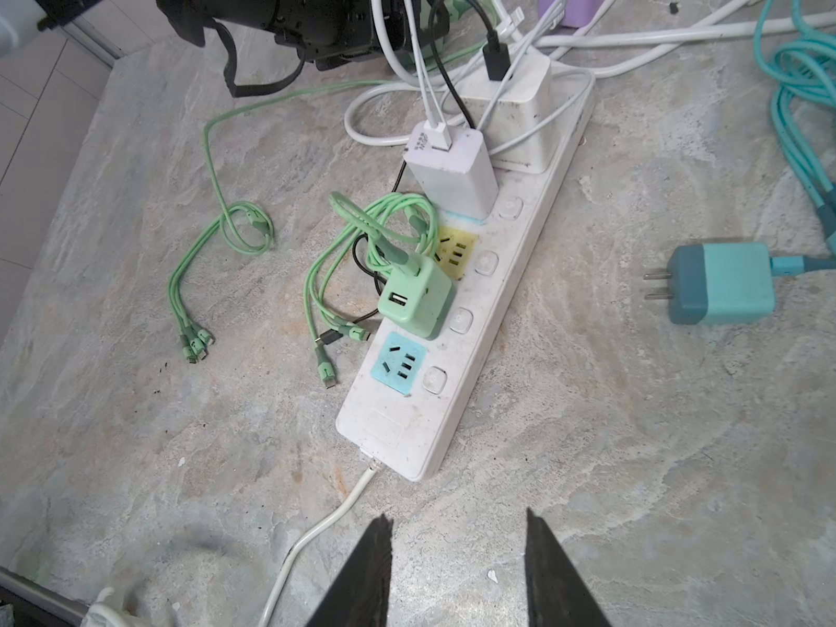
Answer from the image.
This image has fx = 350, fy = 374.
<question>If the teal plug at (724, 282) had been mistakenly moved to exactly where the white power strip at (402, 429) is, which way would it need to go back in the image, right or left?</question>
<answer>Right.</answer>
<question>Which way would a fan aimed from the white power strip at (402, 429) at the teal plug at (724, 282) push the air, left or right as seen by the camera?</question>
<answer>Right.</answer>
